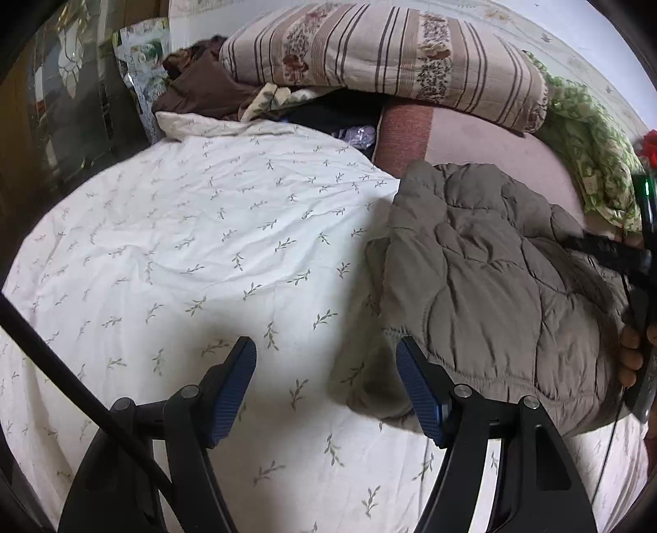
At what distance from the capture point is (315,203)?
13.94 inches

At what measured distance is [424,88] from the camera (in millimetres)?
381

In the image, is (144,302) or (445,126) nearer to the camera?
(144,302)

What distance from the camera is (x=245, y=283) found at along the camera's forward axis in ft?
0.79

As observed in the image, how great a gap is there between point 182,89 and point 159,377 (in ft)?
2.15

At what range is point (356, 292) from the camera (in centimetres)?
25.7

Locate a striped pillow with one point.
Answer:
(382,58)

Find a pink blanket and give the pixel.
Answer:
[485, 140]

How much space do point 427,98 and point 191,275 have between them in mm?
541

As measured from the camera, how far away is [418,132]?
0.44m

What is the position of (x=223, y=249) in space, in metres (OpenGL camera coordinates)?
(-0.119, 0.027, -0.270)

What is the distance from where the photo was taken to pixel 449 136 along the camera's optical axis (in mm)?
422

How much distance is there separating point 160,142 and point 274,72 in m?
0.32

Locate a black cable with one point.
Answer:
[62, 369]

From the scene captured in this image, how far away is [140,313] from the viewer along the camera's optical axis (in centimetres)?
19.2

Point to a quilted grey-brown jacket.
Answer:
[485, 287]

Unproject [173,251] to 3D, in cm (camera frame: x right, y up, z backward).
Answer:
(-18.2, 2.5, -25.6)

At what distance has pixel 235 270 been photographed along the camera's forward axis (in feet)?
0.82

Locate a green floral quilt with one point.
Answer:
[591, 144]

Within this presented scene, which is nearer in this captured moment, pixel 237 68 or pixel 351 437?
pixel 351 437

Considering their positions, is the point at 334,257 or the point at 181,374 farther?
the point at 334,257

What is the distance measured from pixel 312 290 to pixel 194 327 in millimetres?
120
